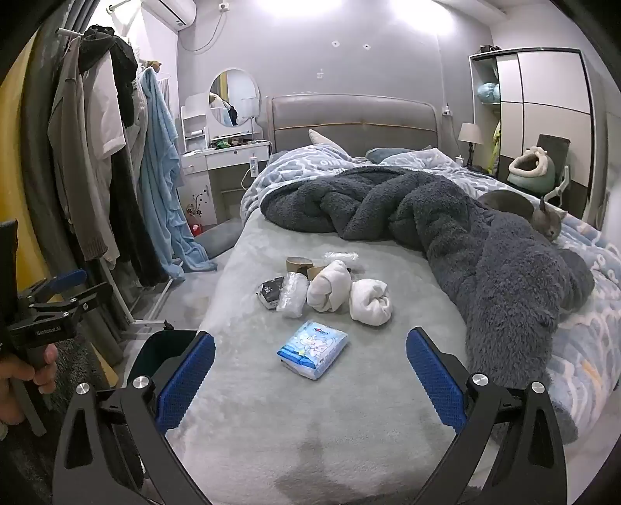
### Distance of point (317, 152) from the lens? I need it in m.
About 1.208m.

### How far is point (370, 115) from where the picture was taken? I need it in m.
About 1.644m.

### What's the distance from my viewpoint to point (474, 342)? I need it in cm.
About 20.5cm.

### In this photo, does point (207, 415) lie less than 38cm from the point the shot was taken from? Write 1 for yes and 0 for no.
1

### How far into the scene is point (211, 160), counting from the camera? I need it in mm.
About 1553mm.

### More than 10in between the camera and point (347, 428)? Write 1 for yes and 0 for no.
0

